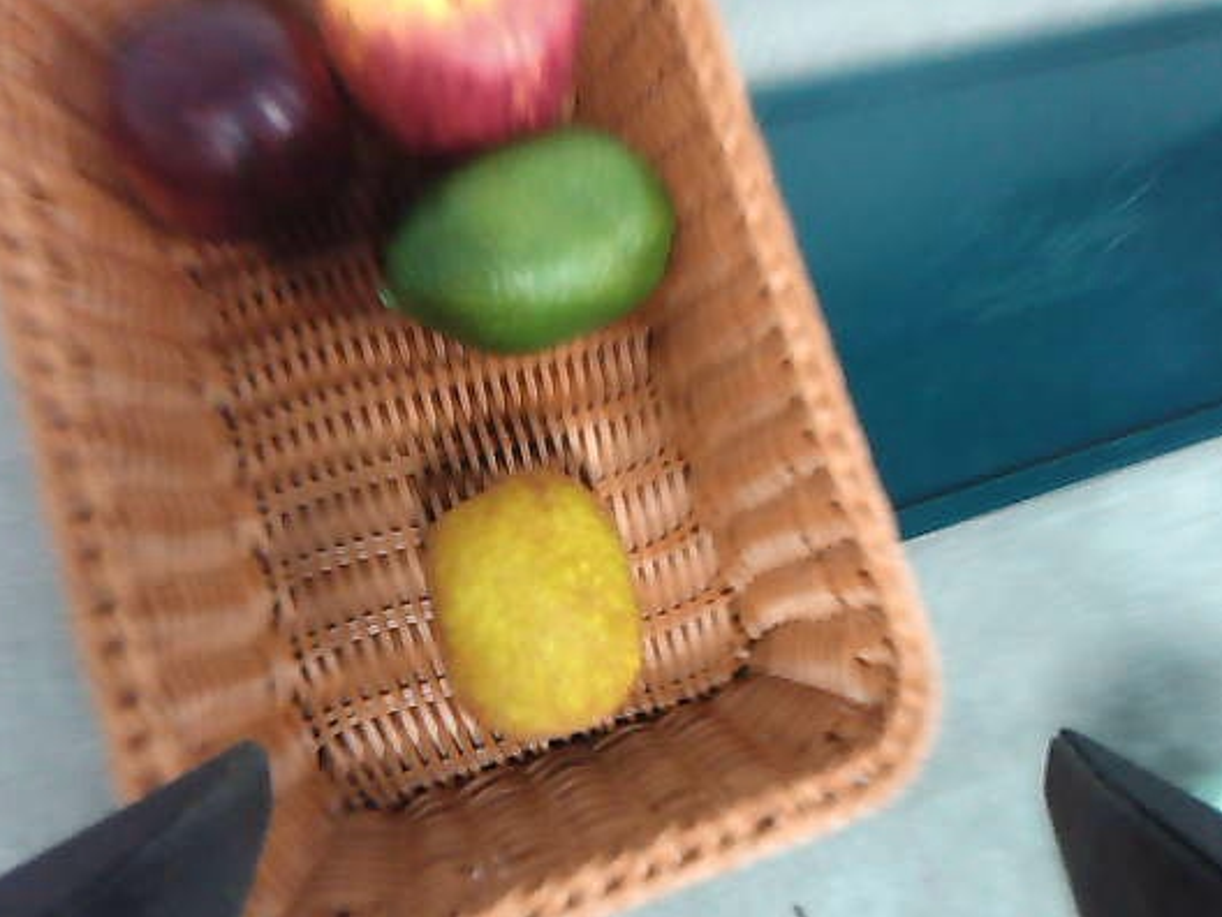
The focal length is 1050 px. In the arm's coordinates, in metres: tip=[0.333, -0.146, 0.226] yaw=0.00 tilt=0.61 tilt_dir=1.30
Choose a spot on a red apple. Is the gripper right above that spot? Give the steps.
Red apple: pixel (452, 42)
Spot straight below the gripper: (549, 762)
Error right in the picture ≈ -0.033 m
Error up in the picture ≈ 0.178 m
Picture right, in the arm's axes = (cos(yaw), sin(yaw)) = (cos(0.00), sin(0.00)) = (1.000, 0.000)
Picture up, in the arm's axes = (-sin(yaw), cos(yaw)) = (0.000, 1.000)
Move = error right × picture right + error up × picture up = -0.033 × (1.000, 0.000) + 0.178 × (0.000, 1.000) = (-0.033, 0.178) m
Goal = tip + move = (0.333, -0.146) + (-0.033, 0.178) = (0.300, 0.032) m
Distance to move = √((-0.033)² + 0.178²) = 0.181 m
Lined up (within 0.02 m)? 0.181 ≥ 0.02, so no
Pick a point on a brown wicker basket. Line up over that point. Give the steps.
Brown wicker basket: pixel (797, 397)
Spot straight below the gripper: (549, 762)
Error right in the picture ≈ 0.061 m
Error up in the picture ≈ 0.096 m
Picture right, in the arm's axes = (cos(yaw), sin(yaw)) = (cos(0.00), sin(0.00)) = (1.000, 0.000)
Picture up, in the arm's axes = (-sin(yaw), cos(yaw)) = (0.000, 1.000)
Move = error right × picture right + error up × picture up = 0.061 × (1.000, 0.000) + 0.096 × (0.000, 1.000) = (0.061, 0.096) m
Goal = tip + move = (0.333, -0.146) + (0.061, 0.096) = (0.394, -0.050) m
Distance to move = √(0.061² + 0.096²) = 0.114 m
Lined up to begin with (within 0.02 m)? 0.114 ≥ 0.02, so no
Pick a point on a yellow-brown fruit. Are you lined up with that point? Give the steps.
Yellow-brown fruit: pixel (531, 600)
Spot straight below the gripper: (549, 762)
Error right in the picture ≈ -0.009 m
Error up in the picture ≈ 0.039 m
Picture right, in the arm's axes = (cos(yaw), sin(yaw)) = (cos(0.00), sin(0.00)) = (1.000, 0.000)
Picture up, in the arm's axes = (-sin(yaw), cos(yaw)) = (0.000, 1.000)
Move = error right × picture right + error up × picture up = -0.009 × (1.000, 0.000) + 0.039 × (0.000, 1.000) = (-0.009, 0.039) m
Goal = tip + move = (0.333, -0.146) + (-0.009, 0.039) = (0.324, -0.107) m
Distance to move = √((-0.009)² + 0.039²) = 0.040 m
Lined up (within 0.02 m)? 0.040 ≥ 0.02, so no
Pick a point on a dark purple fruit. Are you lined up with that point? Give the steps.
Dark purple fruit: pixel (225, 100)
Spot straight below the gripper: (549, 762)
Error right in the picture ≈ -0.087 m
Error up in the picture ≈ 0.160 m
Picture right, in the arm's axes = (cos(yaw), sin(yaw)) = (cos(0.00), sin(0.00)) = (1.000, 0.000)
Picture up, in the arm's axes = (-sin(yaw), cos(yaw)) = (0.000, 1.000)
Move = error right × picture right + error up × picture up = -0.087 × (1.000, 0.000) + 0.160 × (0.000, 1.000) = (-0.087, 0.160) m
Goal = tip + move = (0.333, -0.146) + (-0.087, 0.160) = (0.246, 0.014) m
Distance to move = √((-0.087)² + 0.160²) = 0.182 m
Lined up (within 0.02 m)? 0.182 ≥ 0.02, so no
